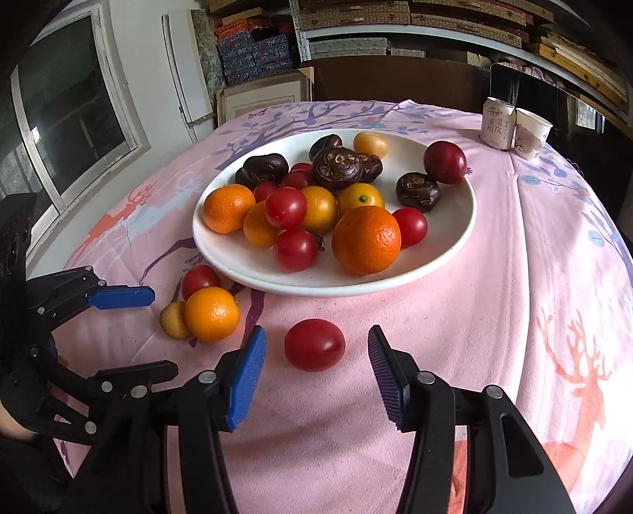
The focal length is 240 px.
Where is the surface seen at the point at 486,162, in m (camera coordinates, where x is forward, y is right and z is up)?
(0.269, 0.247, 0.157)

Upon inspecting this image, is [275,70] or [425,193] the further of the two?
[275,70]

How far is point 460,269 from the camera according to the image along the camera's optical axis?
16.2cm

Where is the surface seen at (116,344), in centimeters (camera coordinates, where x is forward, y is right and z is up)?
(15.7, -18.4, -6.8)

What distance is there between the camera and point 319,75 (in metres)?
0.955

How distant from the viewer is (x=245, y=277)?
0.453 feet

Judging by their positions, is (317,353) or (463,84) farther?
(463,84)

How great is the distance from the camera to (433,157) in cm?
17.9

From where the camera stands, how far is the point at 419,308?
0.149 m

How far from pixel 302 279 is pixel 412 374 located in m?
0.101

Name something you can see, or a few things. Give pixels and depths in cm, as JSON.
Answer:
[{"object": "glossy white ceramic plate", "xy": [436, 239], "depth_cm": 16.3}, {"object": "loose red tomato", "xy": [315, 345], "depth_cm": 11.9}]

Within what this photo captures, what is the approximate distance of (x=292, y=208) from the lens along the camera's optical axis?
5.89 inches

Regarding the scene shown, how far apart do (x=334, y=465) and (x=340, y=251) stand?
123 millimetres

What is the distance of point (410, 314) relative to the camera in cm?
14.8

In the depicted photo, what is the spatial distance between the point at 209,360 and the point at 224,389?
3.33 inches

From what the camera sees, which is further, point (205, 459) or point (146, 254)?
point (146, 254)

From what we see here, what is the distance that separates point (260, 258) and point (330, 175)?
84 millimetres

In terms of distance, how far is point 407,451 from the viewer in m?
0.092
